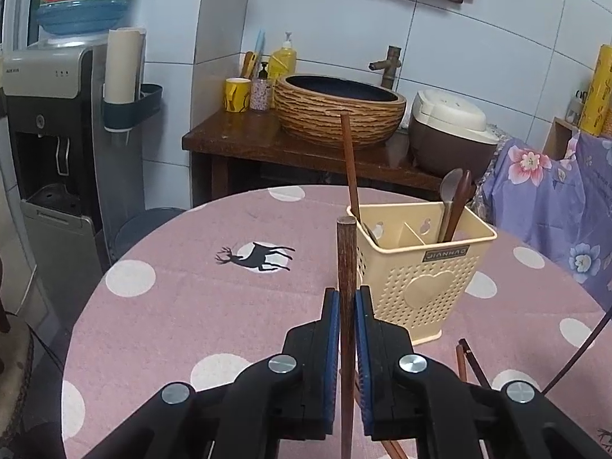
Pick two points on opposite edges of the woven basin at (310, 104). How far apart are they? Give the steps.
Real size ≈ 34.2 cm
Edge pixels: (274, 103), (399, 120)
Size in pixels = √((399 - 274)² + (120 - 103)²) = 126 px
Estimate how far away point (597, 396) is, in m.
0.32
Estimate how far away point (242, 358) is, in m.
0.32
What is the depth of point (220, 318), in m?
0.36
